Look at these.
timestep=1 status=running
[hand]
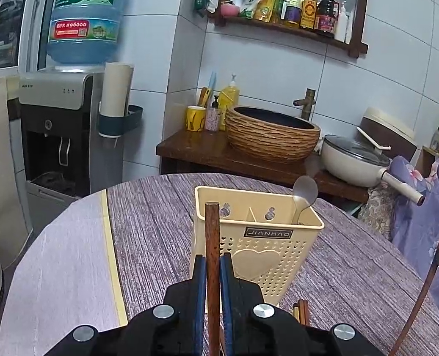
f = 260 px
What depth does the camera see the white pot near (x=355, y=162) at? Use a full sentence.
The white pot near (x=355, y=162) lies at roughly 79.8 cm from the camera.

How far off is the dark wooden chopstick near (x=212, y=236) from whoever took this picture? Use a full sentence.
The depth of the dark wooden chopstick near (x=212, y=236) is 11.7 cm.

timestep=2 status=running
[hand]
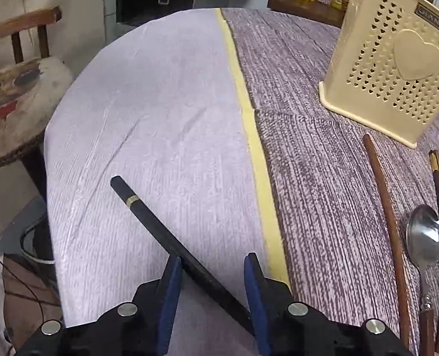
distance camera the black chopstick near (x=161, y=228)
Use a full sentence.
From the look of it, the black chopstick near (x=161, y=228) is 13.5 cm from the camera.

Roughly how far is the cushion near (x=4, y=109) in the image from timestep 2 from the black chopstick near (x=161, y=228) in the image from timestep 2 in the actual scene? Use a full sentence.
The real-world distance between the cushion near (x=4, y=109) in the image from timestep 2 and the black chopstick near (x=161, y=228) in the image from timestep 2 is approximately 43.9 cm.

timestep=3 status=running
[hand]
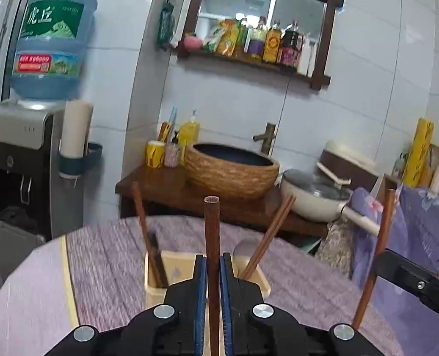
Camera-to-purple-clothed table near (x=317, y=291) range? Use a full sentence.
The distance from the camera to the purple-clothed table near (x=317, y=291) is 51.9 cm.

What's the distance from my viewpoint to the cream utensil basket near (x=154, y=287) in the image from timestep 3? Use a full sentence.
Looking through the camera, the cream utensil basket near (x=154, y=287) in the image from timestep 3 is about 25.1 cm away.

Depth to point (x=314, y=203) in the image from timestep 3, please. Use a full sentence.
Along the camera's viewing axis, point (x=314, y=203) in the image from timestep 3 is 85.9 cm out.

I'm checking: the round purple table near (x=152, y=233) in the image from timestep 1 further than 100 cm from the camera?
no

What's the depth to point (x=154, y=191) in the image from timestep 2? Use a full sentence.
The z-distance from the camera to point (x=154, y=191) in the image from timestep 2 is 15.3 cm.

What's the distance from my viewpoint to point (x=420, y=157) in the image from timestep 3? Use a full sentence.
Looking through the camera, point (x=420, y=157) in the image from timestep 3 is about 102.1 cm away.

